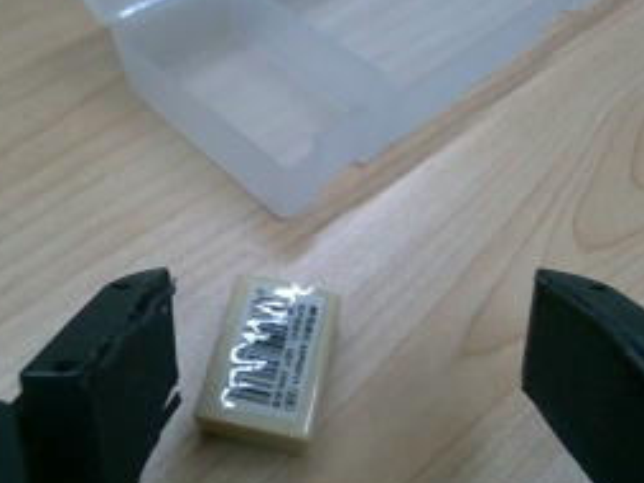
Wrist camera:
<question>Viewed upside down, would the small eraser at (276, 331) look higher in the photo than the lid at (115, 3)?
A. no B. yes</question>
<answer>B. yes</answer>
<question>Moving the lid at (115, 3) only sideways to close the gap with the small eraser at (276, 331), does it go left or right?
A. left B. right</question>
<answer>B. right</answer>
